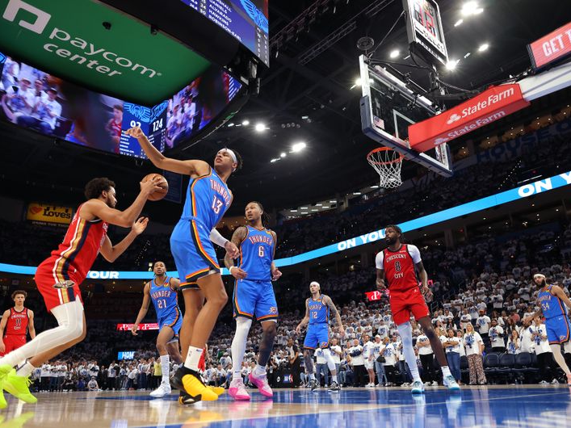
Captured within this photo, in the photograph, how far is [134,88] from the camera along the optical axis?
7385 mm

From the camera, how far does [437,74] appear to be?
7957mm

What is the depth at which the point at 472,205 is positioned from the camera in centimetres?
1992

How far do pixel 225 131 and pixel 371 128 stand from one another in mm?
14075

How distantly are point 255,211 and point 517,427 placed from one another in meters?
3.92

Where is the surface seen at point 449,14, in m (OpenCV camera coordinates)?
(5.23, -6.38, 13.82)

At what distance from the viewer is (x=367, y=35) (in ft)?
47.3

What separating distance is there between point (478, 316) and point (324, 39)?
10070mm

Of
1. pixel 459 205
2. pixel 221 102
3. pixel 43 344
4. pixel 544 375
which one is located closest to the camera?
pixel 43 344

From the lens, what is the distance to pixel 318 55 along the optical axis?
1555 centimetres

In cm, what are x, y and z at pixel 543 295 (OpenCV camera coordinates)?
(417, 132, 701)

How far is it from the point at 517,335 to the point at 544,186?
9.89m

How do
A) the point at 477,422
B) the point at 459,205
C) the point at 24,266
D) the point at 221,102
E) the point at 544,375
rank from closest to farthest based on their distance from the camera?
the point at 477,422 < the point at 221,102 < the point at 544,375 < the point at 459,205 < the point at 24,266

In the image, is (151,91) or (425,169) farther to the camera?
(425,169)

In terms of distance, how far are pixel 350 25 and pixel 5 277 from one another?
28000 millimetres

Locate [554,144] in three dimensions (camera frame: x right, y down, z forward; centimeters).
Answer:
(1242, -319, 2005)

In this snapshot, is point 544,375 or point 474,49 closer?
point 544,375

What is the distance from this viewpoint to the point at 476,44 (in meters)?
16.3

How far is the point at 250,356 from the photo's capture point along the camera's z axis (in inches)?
652

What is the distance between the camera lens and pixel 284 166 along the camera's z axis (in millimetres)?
27063

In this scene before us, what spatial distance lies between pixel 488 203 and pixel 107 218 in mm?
18981

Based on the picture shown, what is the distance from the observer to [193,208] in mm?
3606

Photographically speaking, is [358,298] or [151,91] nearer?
[151,91]
